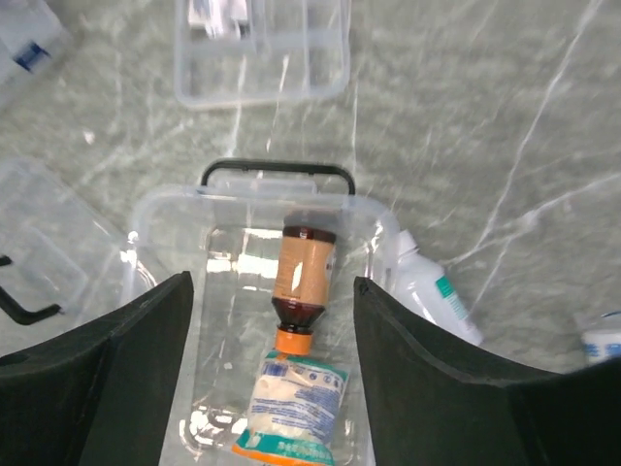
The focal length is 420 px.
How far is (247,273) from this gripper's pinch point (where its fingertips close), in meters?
0.23

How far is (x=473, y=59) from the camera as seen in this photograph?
37.6 cm

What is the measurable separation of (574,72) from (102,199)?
43.8 cm

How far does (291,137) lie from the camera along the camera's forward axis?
383mm

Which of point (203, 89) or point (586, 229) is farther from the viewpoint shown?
point (203, 89)

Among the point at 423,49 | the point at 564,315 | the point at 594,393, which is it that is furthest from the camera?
the point at 423,49

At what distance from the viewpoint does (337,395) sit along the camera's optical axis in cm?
31.9

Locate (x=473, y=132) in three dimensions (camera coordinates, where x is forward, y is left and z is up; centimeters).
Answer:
(37.0, -13.9, 8.7)

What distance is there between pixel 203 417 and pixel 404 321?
31.9 centimetres

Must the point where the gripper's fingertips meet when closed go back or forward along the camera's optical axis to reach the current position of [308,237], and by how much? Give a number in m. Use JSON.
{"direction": "forward", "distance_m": 0.178}

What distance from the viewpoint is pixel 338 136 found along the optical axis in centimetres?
37.9

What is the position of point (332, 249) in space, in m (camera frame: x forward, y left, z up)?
(0.337, -0.017, -0.013)

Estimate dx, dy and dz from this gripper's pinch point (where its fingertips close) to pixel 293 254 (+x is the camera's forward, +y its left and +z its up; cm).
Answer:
(17.9, -0.1, 0.1)

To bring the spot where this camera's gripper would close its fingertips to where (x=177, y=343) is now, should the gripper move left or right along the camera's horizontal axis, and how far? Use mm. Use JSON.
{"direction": "left", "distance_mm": 26}

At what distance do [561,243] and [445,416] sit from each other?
13.61 inches

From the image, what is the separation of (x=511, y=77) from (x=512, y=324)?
8.29 inches

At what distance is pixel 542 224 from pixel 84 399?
0.37 metres

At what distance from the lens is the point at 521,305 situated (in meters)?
0.35

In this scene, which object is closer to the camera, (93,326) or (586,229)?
(93,326)

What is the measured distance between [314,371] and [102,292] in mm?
212

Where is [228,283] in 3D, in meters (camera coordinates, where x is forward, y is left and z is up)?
(0.374, 0.074, -0.045)

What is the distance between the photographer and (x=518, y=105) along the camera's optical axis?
36.9cm

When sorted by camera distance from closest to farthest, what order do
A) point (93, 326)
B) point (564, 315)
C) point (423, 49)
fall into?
point (93, 326) → point (564, 315) → point (423, 49)

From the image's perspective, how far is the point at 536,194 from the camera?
36.0 centimetres

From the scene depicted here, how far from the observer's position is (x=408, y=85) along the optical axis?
0.38 m

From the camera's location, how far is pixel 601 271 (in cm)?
34.9
